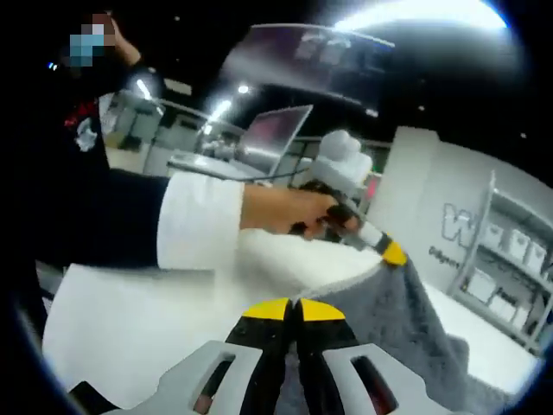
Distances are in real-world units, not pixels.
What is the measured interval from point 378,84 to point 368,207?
244.4cm

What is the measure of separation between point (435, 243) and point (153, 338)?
281.1 cm

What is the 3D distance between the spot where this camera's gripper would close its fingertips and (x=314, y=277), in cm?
25.5

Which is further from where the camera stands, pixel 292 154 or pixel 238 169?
pixel 292 154

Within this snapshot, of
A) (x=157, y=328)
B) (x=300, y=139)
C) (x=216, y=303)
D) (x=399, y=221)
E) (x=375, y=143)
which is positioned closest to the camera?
(x=157, y=328)

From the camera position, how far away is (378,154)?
330.7cm

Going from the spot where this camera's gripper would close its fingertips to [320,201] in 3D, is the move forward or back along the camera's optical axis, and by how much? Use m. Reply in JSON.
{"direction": "forward", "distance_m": 0.091}

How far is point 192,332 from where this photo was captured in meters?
0.128

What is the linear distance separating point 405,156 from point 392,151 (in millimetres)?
242

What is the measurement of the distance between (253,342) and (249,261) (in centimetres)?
27.2

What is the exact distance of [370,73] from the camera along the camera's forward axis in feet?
1.282

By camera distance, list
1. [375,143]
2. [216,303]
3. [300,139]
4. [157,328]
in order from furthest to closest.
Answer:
[300,139], [375,143], [216,303], [157,328]

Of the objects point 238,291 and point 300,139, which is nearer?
point 238,291

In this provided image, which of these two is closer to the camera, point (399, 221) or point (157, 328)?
point (157, 328)

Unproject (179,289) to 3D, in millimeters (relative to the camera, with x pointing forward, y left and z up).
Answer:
(174, 127, -86)

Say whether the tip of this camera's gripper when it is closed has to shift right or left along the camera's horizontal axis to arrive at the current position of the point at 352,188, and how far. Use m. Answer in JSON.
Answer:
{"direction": "right", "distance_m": 0.067}

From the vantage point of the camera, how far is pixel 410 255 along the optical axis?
2143 millimetres

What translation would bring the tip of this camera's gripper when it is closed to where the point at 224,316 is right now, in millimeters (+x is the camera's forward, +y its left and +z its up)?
(45, 82, -56)

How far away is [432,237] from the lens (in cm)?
195.3

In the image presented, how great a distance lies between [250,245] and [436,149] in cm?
296.7

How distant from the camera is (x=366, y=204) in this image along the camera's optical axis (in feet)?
8.501

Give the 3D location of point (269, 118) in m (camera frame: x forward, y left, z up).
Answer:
(0.573, 0.067, 0.334)

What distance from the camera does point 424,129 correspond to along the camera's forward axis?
6.655ft

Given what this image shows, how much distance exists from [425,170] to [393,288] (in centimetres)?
268.7

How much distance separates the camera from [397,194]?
232.4 centimetres

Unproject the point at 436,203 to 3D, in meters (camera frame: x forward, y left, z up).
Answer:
(1.972, -2.097, 0.164)

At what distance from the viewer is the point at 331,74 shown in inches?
16.57
